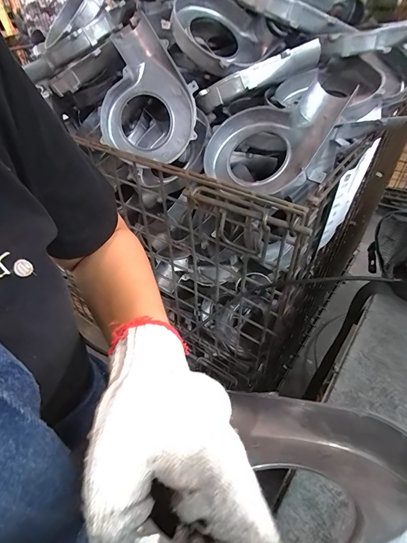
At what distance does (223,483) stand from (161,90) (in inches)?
21.40

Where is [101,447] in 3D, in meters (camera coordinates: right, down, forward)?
(-0.049, 0.084, 0.150)

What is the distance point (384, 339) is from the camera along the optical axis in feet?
1.153

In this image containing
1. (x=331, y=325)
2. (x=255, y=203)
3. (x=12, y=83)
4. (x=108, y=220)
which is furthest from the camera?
(x=331, y=325)

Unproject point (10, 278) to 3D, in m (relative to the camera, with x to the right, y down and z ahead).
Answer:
(-0.103, 0.004, 0.167)

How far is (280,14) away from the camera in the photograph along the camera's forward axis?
1.589ft

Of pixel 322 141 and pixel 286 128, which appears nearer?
pixel 322 141

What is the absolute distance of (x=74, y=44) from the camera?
0.536 metres

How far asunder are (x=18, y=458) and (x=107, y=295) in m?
0.126

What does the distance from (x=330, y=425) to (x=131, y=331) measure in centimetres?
16.0

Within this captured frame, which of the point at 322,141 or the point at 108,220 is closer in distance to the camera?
the point at 108,220

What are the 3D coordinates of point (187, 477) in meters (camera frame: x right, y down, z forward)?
(-0.007, 0.091, 0.138)

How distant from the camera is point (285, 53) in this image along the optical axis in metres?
0.466

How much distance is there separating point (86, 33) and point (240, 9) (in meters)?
0.263

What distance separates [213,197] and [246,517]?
1.197 feet

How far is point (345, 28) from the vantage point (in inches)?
20.04

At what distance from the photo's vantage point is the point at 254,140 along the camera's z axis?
1.633ft

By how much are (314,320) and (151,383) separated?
1092 millimetres

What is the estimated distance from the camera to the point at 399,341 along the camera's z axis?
0.350 meters

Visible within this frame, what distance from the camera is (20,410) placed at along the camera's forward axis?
0.157 m

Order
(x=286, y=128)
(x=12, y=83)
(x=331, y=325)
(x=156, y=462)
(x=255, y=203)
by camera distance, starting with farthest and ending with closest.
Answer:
(x=331, y=325) → (x=286, y=128) → (x=255, y=203) → (x=12, y=83) → (x=156, y=462)

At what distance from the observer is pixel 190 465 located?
14.1 centimetres

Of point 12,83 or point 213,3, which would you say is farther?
point 213,3
